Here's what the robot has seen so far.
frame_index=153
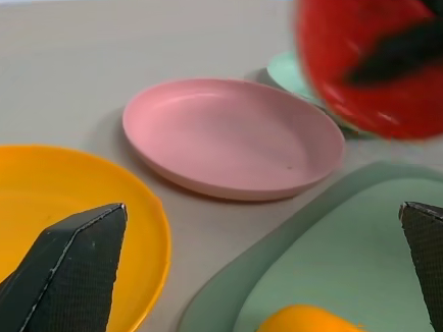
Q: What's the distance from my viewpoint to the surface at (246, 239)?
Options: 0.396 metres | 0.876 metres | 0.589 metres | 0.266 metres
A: 0.266 metres
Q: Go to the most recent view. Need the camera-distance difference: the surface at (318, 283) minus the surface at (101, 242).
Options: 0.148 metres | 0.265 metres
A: 0.148 metres
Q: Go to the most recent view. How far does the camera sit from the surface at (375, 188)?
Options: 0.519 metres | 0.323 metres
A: 0.323 metres
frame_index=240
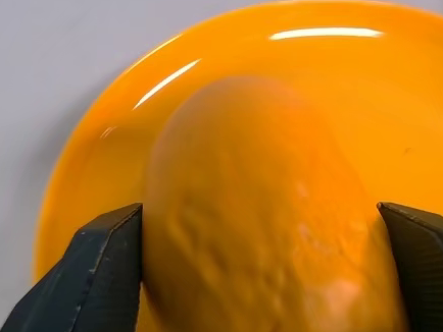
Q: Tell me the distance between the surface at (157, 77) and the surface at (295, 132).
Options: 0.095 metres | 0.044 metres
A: 0.095 metres
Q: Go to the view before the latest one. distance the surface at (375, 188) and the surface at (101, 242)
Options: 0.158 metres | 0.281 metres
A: 0.281 metres
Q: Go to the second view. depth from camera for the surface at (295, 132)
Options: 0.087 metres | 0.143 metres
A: 0.087 metres
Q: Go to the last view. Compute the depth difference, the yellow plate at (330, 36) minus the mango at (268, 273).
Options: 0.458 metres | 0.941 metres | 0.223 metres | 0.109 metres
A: 0.109 metres
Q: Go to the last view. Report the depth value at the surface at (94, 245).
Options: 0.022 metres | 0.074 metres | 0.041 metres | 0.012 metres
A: 0.074 metres
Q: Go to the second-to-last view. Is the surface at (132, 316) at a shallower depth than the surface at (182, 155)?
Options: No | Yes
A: Yes
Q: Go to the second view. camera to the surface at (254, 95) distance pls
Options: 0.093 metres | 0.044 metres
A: 0.093 metres
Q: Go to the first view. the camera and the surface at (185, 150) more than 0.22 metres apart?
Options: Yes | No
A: Yes
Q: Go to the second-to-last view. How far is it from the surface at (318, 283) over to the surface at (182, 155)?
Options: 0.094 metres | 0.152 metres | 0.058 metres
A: 0.152 metres
